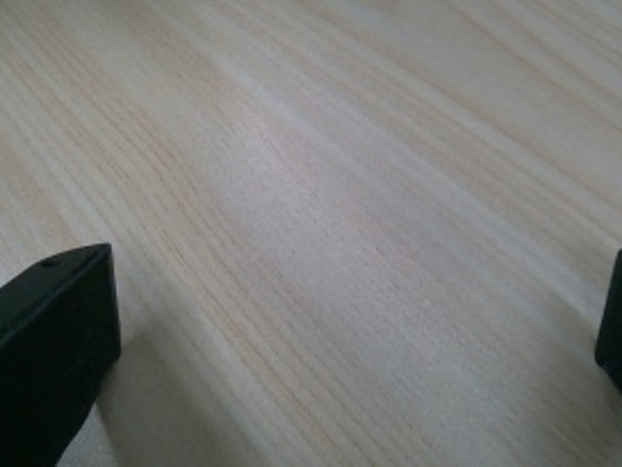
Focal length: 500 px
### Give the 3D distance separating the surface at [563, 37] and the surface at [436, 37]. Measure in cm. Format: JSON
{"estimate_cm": 3.5}

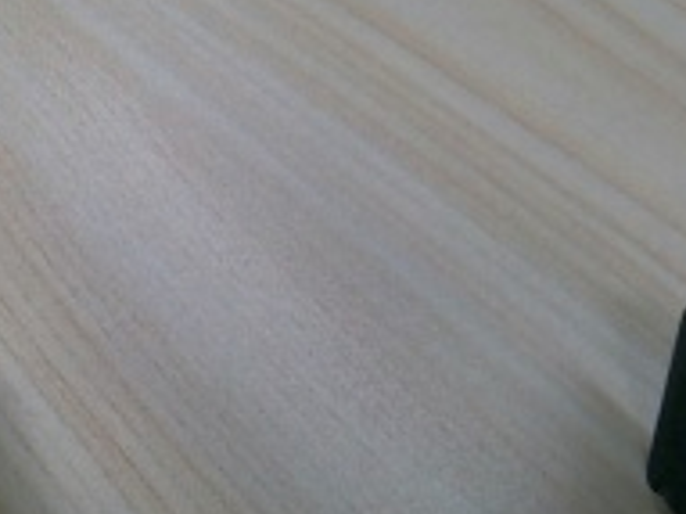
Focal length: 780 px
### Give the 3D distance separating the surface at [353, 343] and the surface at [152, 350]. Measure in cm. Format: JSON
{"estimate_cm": 2.7}

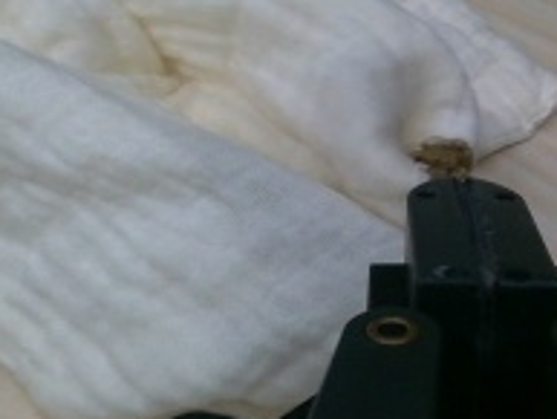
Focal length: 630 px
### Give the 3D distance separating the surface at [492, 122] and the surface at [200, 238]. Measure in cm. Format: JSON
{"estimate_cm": 8.8}

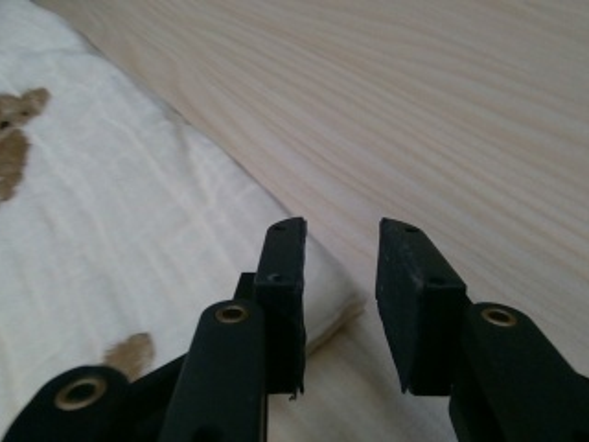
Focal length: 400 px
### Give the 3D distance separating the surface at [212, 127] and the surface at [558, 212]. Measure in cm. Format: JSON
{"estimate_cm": 14.6}

